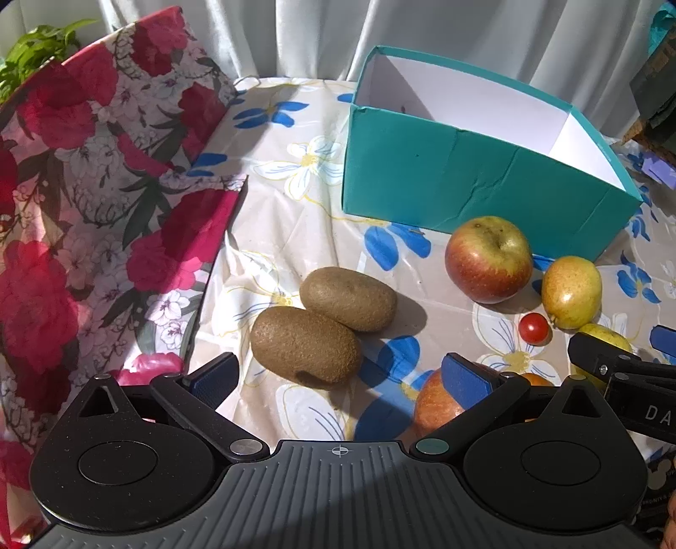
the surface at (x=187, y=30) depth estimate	0.299m
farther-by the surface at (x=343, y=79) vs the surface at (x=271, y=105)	0.068m
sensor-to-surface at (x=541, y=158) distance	0.192m
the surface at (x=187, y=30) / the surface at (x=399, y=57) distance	0.295m
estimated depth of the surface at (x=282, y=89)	0.444m
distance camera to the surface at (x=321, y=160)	0.323m
